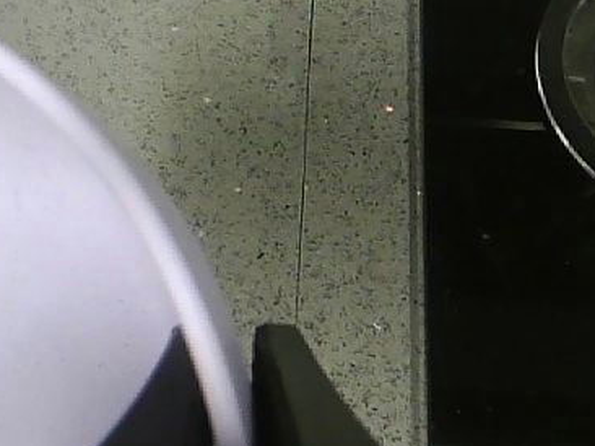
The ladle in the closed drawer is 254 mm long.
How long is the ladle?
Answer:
The ladle is 254 mm long.
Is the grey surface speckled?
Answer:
Yes, it has small specks all over it.
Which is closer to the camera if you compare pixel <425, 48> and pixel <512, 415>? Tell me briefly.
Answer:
Pixel <512, 415>, by the look of it.
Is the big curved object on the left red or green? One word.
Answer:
White
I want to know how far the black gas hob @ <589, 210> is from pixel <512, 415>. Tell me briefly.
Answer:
4.4 inches or so.
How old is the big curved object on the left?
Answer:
I can't tell its age from a photo.
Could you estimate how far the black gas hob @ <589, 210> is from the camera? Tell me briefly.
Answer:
Roughly 16.2 inches.
